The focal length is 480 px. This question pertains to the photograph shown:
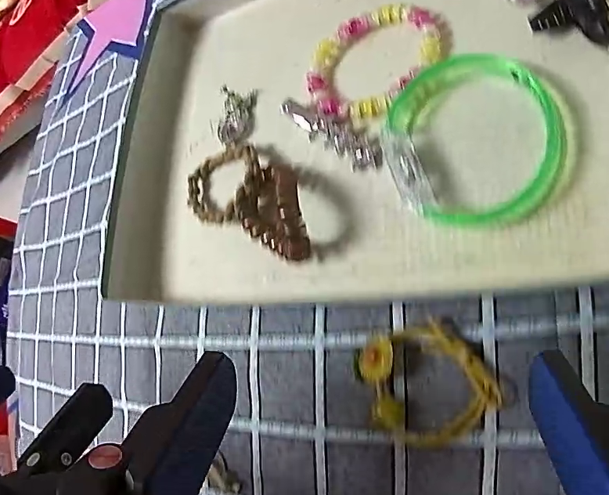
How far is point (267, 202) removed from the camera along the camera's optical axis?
0.791 ft

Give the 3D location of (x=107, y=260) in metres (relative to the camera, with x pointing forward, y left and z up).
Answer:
(0.275, 0.120, -0.008)

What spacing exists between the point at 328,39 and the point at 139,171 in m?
0.146

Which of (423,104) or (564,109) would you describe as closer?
(564,109)

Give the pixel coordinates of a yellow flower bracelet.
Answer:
(431, 390)

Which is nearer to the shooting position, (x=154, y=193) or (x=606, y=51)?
(x=606, y=51)

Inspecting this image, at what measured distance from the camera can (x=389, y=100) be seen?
8.48 inches

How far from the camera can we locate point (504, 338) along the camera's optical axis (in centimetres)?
17.1

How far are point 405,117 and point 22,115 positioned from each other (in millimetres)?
1613

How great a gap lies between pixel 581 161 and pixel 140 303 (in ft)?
0.859

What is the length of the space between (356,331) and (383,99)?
0.354 feet

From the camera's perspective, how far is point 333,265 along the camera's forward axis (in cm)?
21.9

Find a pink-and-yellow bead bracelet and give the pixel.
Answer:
(377, 53)

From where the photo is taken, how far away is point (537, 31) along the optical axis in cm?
17.7

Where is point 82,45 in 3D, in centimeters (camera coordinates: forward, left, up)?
(47.1, 25.9, 22.1)

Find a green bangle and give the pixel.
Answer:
[482,139]

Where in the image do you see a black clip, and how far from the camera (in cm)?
(576,10), 15.9 cm

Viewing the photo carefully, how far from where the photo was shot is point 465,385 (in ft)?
0.579

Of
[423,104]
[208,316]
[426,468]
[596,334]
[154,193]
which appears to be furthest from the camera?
[154,193]

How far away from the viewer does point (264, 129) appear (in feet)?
0.855

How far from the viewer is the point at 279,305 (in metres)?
0.237
